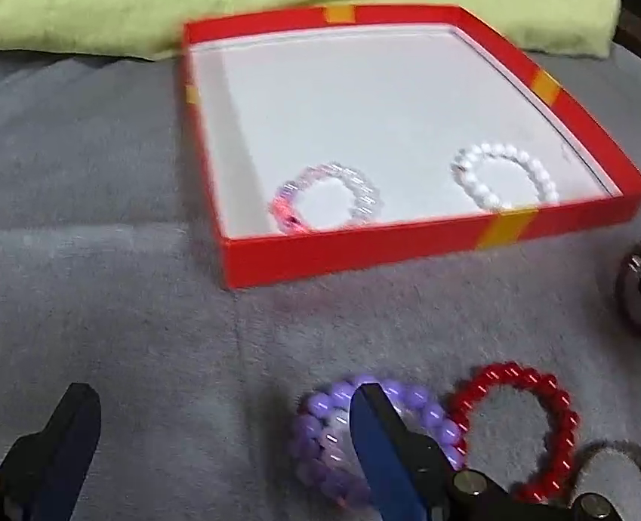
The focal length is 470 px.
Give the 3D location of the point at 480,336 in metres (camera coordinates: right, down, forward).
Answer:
(0.072, 0.032, 0.194)

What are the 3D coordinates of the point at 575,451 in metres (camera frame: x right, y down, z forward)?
(0.110, 0.075, 0.159)

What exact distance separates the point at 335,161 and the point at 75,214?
0.148 metres

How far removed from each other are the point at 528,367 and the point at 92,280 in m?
0.199

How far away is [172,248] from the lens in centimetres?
21.7

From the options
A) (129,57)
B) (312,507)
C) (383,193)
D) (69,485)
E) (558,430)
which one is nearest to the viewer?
(69,485)

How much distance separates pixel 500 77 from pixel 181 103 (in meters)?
0.265

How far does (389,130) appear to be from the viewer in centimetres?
28.5

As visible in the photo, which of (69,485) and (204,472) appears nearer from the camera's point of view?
(69,485)

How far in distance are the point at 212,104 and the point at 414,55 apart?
0.597ft

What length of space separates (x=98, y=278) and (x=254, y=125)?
141mm

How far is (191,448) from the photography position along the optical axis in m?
0.152

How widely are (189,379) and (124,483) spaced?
1.91 inches

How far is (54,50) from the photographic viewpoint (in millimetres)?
324

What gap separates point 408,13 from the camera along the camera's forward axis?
1.272 ft

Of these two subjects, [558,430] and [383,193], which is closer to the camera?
[558,430]

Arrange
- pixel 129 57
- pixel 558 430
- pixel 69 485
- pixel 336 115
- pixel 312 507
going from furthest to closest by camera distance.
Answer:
pixel 129 57, pixel 336 115, pixel 558 430, pixel 312 507, pixel 69 485

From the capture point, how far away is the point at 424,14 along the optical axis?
391 millimetres

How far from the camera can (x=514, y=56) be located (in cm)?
34.1

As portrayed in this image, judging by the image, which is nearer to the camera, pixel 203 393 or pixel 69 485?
pixel 69 485

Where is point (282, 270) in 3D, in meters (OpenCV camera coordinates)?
(-0.016, 0.004, 0.202)

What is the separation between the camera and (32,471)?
0.066 metres

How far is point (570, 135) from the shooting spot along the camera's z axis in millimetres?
302
